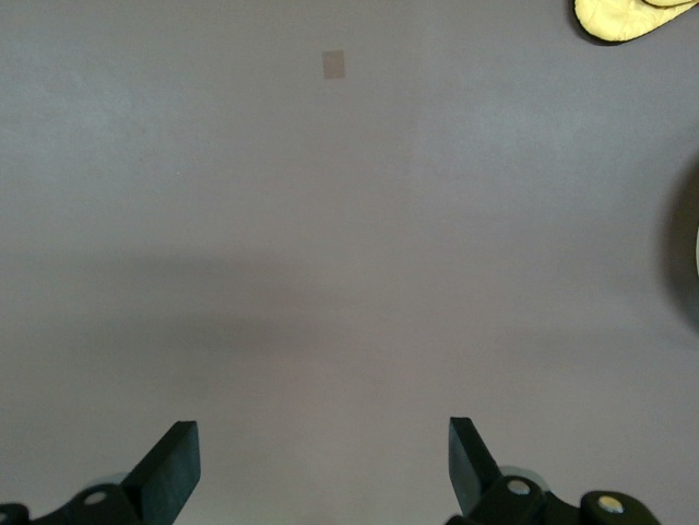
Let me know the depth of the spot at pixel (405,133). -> 486 mm, roughly.
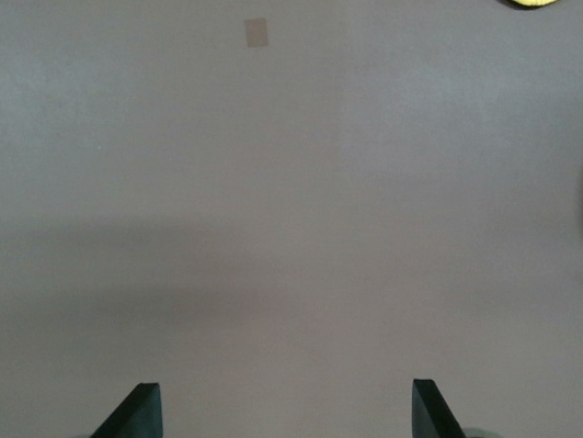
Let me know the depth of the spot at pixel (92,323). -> 534 mm, roughly.
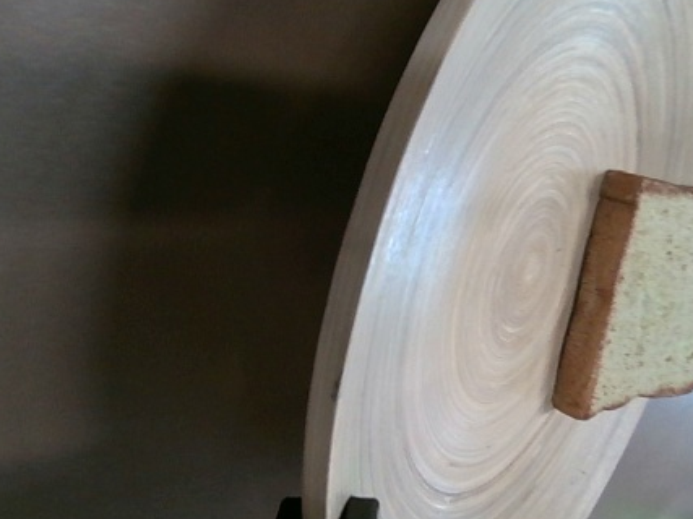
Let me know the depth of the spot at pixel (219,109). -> 153 mm, roughly.
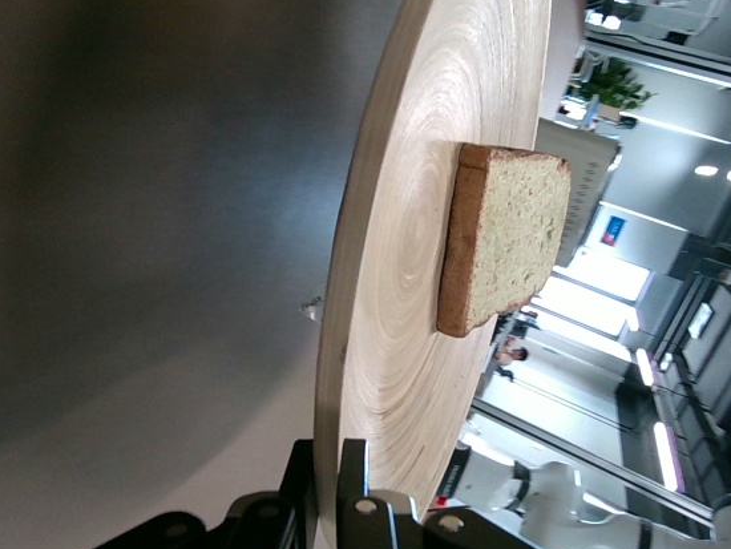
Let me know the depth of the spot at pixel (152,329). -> 204 mm, roughly.
